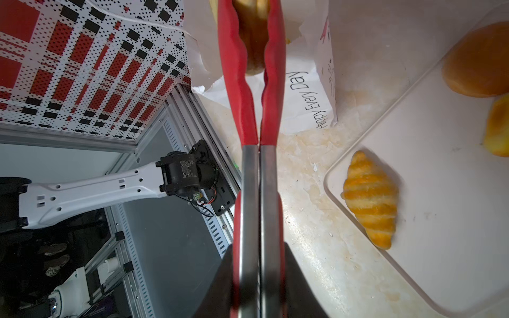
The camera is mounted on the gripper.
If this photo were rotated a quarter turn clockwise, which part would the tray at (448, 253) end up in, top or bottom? Bottom
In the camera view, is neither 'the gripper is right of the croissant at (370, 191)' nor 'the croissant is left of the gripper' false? No
